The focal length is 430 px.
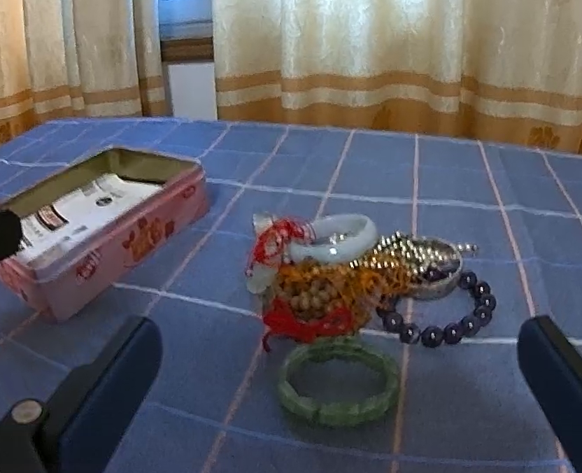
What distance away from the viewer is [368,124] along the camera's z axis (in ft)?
2.97

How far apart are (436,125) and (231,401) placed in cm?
81.6

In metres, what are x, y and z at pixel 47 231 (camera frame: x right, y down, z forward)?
(-0.249, 0.000, 0.388)

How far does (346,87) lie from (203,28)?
0.45m

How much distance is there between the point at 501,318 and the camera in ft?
0.88

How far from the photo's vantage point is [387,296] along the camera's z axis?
282mm

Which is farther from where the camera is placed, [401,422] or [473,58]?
[473,58]

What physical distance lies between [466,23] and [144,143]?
2.167 ft

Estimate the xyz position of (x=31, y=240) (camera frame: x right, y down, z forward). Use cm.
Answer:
(-25.9, 0.9, 37.2)

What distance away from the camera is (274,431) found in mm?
211

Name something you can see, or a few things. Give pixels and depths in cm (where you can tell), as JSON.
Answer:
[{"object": "green bangle", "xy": [338, 381]}, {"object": "dark purple bead bracelet", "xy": [447, 315]}, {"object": "open pink tin box", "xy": [104, 238], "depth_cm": 30.9}, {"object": "pale jade bangle", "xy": [338, 238]}]

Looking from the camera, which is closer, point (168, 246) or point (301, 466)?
point (301, 466)

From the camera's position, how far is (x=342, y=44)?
82.7 cm

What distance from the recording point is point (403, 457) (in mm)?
191

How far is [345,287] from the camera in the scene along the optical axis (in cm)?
27.6

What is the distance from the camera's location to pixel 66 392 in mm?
75

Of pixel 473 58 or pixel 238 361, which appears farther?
pixel 473 58

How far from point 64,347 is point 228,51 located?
795 millimetres
